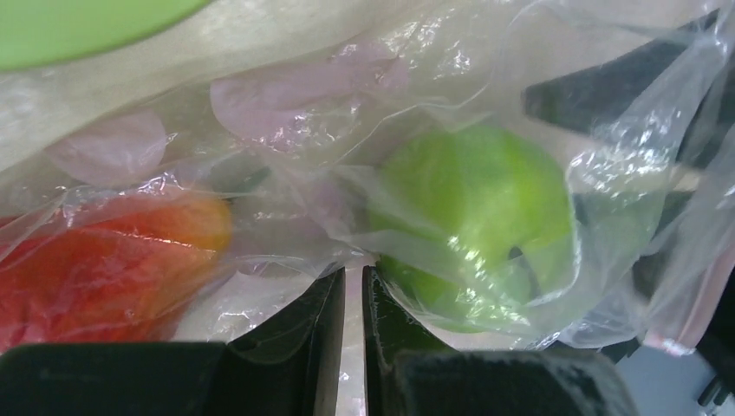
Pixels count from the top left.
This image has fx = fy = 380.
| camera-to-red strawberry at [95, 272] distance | 11.9 centimeters. |
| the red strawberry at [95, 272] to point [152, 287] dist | 1.7 centimeters. |
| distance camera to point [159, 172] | 12.4 centimeters. |
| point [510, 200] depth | 13.7 centimeters. |
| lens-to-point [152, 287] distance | 12.6 centimeters. |
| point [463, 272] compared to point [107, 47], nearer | Point [107, 47]. |
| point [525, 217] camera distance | 14.1 centimeters. |
